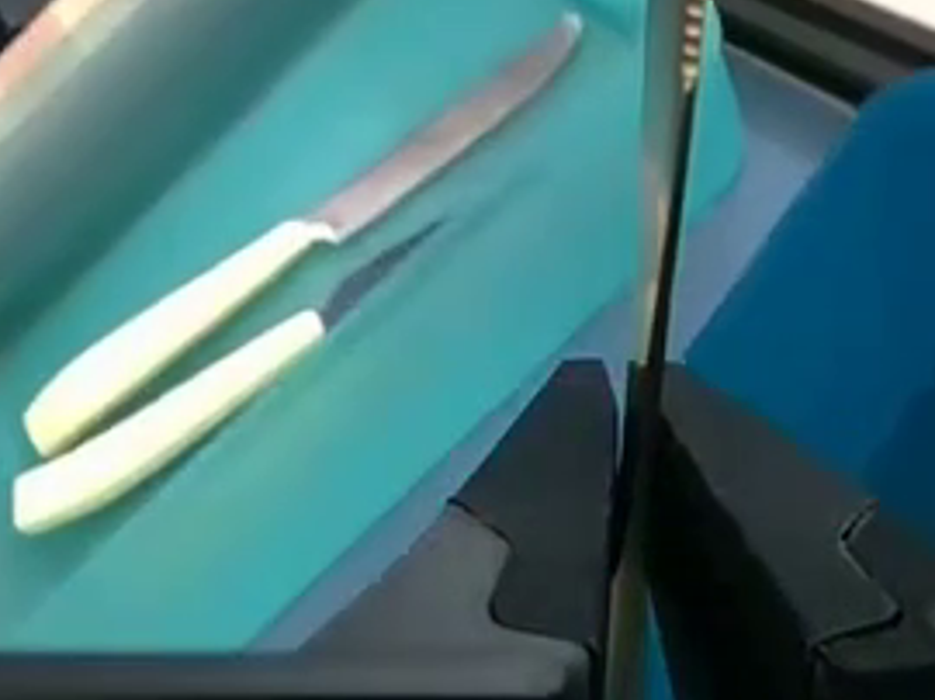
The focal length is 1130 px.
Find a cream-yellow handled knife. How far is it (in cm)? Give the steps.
Location: (105, 375)
Opposite edges: (29, 433), (581, 26)
Apparent span = √((581 - 29)² + (433 - 26)²) = 686 px
Real span ≈ 21.1 cm
Distance = focal length · real span / apparent span = 1130 · 21.1 / 686 = 34.8 cm
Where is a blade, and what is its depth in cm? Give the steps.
Location: (496, 98)
Opposite edges: (333, 225), (579, 34)
Apparent span = √((579 - 333)² + (225 - 34)²) = 311 px
Real span ≈ 9.4 cm
Distance = focal length · real span / apparent span = 1130 · 9.4 / 311 = 34.2 cm
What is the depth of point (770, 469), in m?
0.081
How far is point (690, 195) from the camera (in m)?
0.281
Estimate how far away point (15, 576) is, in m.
0.314
